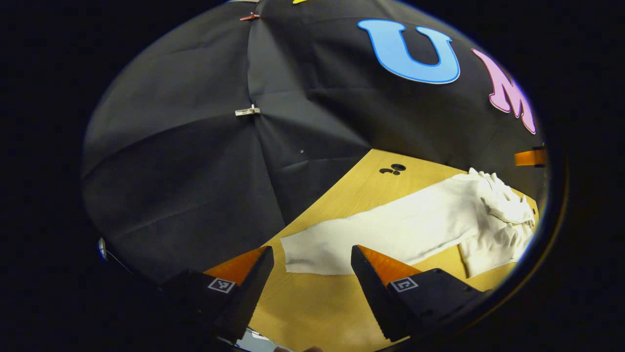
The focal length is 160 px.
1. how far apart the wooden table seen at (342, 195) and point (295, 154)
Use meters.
0.330 m or so.
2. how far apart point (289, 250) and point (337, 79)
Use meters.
0.595 m or so.
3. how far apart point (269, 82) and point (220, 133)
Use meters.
0.294 m or so.
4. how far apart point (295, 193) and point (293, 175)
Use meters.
0.092 m or so.
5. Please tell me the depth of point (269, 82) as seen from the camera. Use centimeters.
It's roughly 48.3 cm from the lens.
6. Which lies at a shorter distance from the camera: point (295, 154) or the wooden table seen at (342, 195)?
That would be the wooden table seen at (342, 195).
